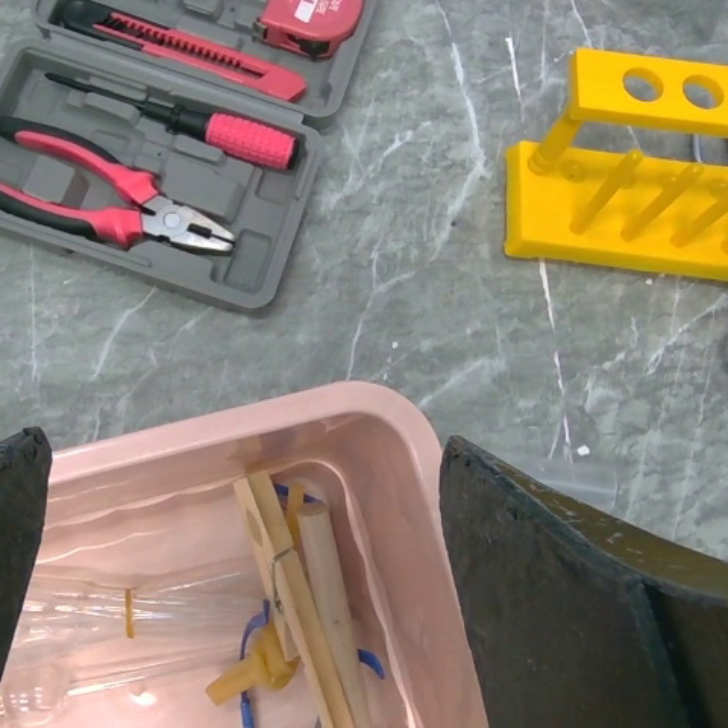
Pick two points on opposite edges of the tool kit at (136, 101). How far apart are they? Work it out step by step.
Physical size ≈ 20.0 cm
Endpoints: (7, 58), (319, 162)
Apparent size = √((319 - 7)² + (162 - 58)²) = 329 px
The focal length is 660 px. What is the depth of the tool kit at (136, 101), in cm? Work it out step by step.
Distance = focal length × physical size / apparent size = 660 × 20.0 / 329 = 40.1 cm
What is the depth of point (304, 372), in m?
0.39
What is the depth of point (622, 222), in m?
0.40
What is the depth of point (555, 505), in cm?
9.9
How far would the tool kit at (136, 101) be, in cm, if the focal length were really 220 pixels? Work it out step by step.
Distance = focal length × physical size / apparent size = 220 × 20.0 / 329 = 13.4 cm
